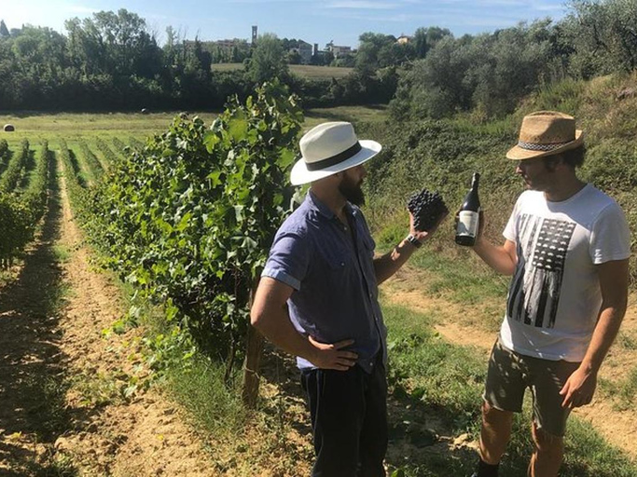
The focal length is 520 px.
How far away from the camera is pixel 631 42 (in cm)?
1804

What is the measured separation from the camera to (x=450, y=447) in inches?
147

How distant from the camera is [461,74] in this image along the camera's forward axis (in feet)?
89.7

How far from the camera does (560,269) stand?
250cm

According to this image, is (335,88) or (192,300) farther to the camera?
(335,88)

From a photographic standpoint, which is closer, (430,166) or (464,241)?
(464,241)

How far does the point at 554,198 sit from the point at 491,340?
4405 millimetres

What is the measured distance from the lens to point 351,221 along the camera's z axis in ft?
8.67

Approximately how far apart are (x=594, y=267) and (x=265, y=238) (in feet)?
7.26

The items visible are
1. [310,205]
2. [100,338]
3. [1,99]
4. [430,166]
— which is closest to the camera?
[310,205]

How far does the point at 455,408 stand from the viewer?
14.1 feet

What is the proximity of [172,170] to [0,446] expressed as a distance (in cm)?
320

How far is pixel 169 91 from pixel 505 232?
82.3 metres

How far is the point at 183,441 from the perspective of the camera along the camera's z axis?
4105mm

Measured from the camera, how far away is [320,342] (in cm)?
246

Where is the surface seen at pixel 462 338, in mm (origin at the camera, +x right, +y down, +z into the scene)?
(1890, 1318, 6809)

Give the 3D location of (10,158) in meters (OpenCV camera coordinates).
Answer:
(-22.87, -5.93, 39.44)

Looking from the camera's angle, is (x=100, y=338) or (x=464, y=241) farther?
(x=100, y=338)

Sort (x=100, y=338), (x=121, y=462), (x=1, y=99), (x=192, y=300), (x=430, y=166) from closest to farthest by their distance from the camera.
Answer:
(x=121, y=462)
(x=192, y=300)
(x=100, y=338)
(x=430, y=166)
(x=1, y=99)

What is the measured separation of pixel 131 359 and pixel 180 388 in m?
1.48

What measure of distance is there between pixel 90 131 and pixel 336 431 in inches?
2441

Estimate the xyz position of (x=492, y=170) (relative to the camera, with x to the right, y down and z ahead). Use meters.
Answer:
(4.73, -1.86, 14.01)

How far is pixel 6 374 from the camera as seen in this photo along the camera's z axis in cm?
628
